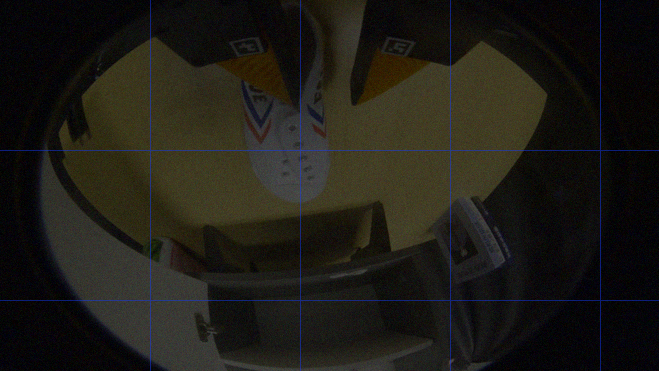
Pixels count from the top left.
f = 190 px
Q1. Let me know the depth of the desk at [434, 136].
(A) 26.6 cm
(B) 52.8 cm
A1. A

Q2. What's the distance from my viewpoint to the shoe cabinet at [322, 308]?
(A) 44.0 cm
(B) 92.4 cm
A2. A

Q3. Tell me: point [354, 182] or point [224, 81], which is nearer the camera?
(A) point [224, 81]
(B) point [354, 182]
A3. A

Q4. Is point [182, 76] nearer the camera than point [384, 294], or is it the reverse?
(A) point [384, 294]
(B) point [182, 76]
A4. B

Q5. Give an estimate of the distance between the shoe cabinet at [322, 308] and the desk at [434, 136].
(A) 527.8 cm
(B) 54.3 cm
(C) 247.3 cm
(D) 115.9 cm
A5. B

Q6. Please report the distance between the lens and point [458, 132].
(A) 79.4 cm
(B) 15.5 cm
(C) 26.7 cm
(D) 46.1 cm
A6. C

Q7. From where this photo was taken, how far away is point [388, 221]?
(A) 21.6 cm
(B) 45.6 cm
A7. B

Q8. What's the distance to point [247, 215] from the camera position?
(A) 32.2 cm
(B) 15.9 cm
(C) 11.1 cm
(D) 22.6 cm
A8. A

